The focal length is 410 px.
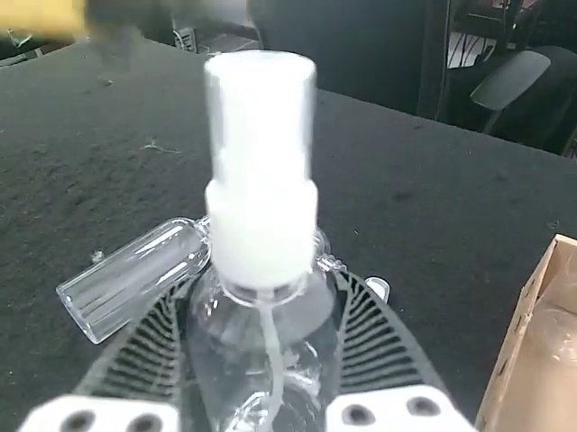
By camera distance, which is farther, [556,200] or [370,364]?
[556,200]

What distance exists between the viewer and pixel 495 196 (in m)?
0.34

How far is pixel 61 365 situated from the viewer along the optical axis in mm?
247

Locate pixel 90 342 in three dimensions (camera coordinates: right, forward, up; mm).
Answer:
(-120, 256, -83)

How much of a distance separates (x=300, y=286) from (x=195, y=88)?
1.449 ft

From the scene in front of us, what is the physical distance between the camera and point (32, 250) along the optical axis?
0.32 metres

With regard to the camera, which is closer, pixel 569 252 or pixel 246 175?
pixel 246 175

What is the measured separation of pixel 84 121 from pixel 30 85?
137 mm

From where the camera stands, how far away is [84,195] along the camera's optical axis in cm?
36.6

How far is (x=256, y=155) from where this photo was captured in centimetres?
8.4

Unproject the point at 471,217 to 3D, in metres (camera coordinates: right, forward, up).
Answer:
(0.150, 0.326, -0.006)

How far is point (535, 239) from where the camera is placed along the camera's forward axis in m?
0.31

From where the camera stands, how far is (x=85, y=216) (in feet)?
1.14

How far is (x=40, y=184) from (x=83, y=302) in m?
0.17

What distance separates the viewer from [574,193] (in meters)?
0.34

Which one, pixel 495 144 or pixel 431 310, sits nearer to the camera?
pixel 431 310

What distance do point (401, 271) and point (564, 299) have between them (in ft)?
0.33

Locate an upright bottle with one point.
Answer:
[257,364]
